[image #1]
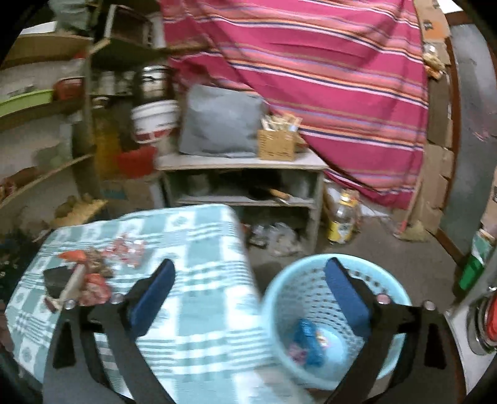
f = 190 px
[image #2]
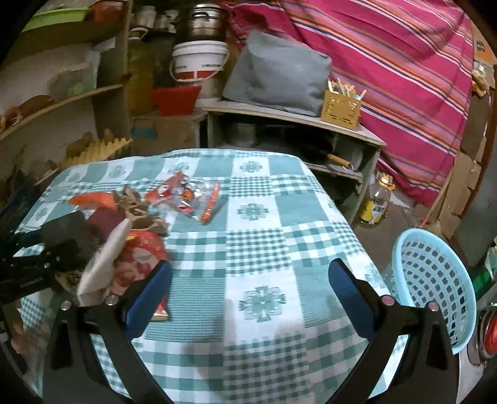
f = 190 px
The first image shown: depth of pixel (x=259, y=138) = 31 inches
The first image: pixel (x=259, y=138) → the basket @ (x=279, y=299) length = 26 inches
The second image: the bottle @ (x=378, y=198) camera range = 37 inches
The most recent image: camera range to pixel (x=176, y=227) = 10 inches
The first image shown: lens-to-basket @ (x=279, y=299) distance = 11 inches
